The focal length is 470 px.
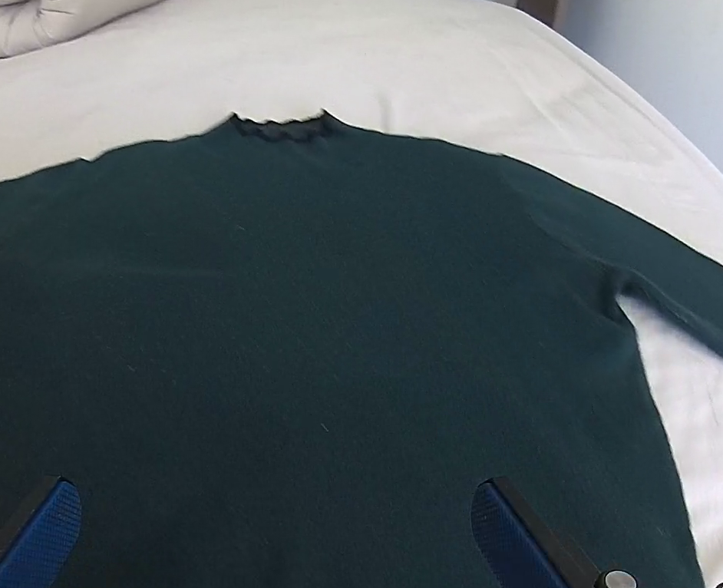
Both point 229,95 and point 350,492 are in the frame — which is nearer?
point 350,492

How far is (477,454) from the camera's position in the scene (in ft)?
0.846

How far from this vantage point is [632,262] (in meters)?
0.392

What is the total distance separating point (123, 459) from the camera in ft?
0.750

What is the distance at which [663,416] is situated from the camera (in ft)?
0.971

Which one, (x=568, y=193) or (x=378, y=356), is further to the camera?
(x=568, y=193)

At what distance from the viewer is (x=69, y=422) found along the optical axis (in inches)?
9.38

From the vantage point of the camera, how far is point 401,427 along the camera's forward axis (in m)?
0.264

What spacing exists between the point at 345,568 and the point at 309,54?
0.800 m

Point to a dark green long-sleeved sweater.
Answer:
(275,326)

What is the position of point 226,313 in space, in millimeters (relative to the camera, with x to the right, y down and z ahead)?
(-90, 13, 309)

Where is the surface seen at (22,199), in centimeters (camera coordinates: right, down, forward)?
(-34.7, -11.1, 39.9)

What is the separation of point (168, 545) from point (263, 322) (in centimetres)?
15.4

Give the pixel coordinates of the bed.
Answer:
(444, 57)

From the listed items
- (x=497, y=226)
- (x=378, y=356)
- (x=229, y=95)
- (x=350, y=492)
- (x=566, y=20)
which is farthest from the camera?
(x=566, y=20)

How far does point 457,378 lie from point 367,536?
0.376 feet

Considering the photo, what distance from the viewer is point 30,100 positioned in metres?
0.633

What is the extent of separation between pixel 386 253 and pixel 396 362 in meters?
0.102

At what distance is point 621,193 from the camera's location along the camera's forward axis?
51.1 cm
